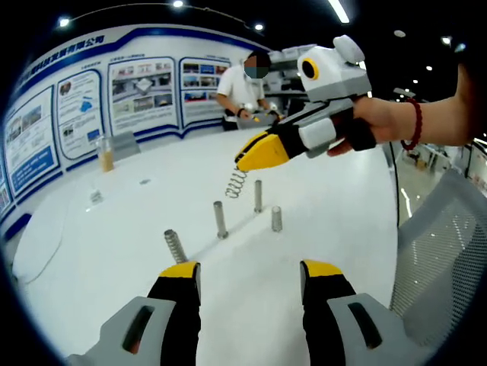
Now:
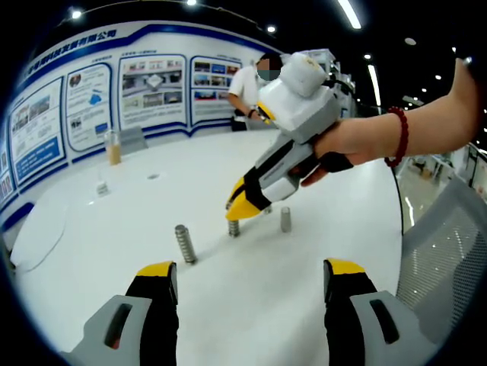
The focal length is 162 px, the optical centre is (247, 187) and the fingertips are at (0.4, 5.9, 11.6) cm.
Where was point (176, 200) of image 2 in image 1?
[168, 205]
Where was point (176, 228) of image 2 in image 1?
[165, 233]
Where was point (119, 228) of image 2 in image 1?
[115, 235]
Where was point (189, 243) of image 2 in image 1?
[180, 247]
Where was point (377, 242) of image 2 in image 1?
[371, 235]
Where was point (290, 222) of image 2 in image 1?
[281, 221]
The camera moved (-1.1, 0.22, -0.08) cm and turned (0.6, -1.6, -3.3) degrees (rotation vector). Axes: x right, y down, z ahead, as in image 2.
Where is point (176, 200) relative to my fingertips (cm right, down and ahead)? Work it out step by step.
In image 1: (168, 205)
Lens distortion: small
Without the rotation = (168, 205) rotated by (-0.6, 1.6, 3.3) degrees = (173, 202)
Parallax in x = 173 − 176 = -3 px, too small to triangulate
Depth ≈ 31.8 cm
Right of the camera ≈ -15.0 cm
Down from the camera ≈ 2.9 cm
Offset = (right, down, depth) − fingertips = (-15.0, 2.9, 31.8) − (0.4, 5.9, 11.6) = (-15.4, -3.0, 20.2) cm
Is that point where the fingertips would close? no
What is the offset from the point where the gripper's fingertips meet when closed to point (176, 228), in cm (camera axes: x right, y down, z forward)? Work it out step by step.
In image 1: (165, 233)
Lens distortion: too large to triangulate
Depth ≈ 15.9 cm
Right of the camera ≈ -7.7 cm
Down from the camera ≈ 4.5 cm
Offset = (right, down, depth) − fingertips = (-7.7, 4.5, 15.9) − (0.4, 5.9, 11.6) = (-8.1, -1.4, 4.3) cm
Is that point where the fingertips would close? no
